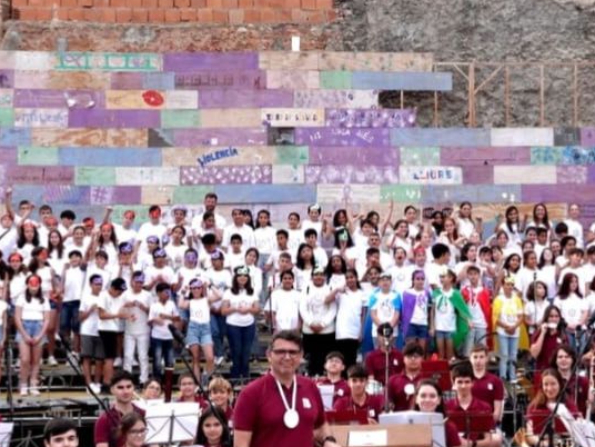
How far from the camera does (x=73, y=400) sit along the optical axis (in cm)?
1500

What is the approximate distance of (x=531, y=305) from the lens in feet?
51.3

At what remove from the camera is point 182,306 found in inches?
628

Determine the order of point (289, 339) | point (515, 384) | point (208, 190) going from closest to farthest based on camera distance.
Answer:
point (289, 339)
point (515, 384)
point (208, 190)

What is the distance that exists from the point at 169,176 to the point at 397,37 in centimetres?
508

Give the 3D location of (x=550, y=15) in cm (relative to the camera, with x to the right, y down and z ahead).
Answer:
(461, -381, 2316)

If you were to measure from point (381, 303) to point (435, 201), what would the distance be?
588 cm

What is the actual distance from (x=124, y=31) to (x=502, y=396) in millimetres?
12930

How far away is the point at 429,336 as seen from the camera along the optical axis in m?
15.6

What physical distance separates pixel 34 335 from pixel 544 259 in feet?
21.4

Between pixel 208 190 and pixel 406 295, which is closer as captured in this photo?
pixel 406 295

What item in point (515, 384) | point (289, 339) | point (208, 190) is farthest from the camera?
point (208, 190)

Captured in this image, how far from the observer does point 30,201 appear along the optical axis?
2051 cm

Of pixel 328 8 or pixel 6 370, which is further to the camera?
pixel 328 8

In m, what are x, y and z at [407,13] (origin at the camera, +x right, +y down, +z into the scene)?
(2.00, -3.79, 23.16)

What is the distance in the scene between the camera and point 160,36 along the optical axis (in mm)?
22470

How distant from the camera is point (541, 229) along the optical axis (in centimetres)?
1789

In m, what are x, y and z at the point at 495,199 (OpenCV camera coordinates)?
(3.30, -0.40, 21.16)

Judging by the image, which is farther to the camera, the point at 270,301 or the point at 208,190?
the point at 208,190

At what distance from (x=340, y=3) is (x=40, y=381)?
9622 millimetres

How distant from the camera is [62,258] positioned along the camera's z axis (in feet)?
55.5

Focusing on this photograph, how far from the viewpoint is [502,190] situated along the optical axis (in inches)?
834

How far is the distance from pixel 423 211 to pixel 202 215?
3843 mm
